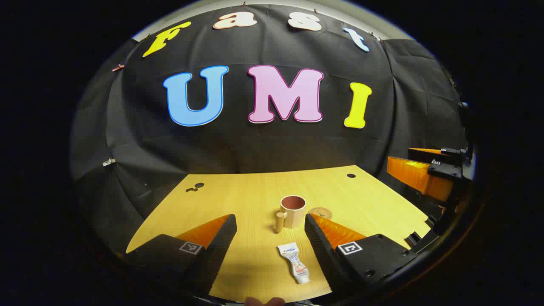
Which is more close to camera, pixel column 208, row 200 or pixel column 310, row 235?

pixel column 310, row 235

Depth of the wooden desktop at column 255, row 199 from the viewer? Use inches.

20 inches

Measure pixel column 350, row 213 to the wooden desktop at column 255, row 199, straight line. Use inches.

15 inches

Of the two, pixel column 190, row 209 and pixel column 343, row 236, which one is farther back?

pixel column 190, row 209

